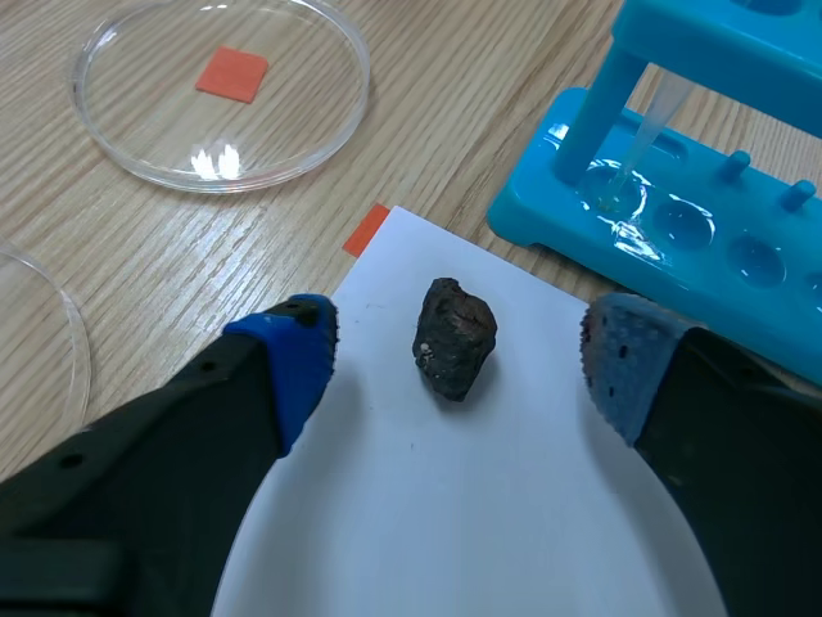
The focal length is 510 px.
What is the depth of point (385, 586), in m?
0.108
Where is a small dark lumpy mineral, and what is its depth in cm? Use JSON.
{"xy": [452, 337], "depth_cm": 11.4}
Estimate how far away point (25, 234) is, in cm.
13.5
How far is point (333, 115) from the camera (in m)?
0.161
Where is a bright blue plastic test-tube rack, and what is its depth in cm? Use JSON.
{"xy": [694, 193], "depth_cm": 14.4}
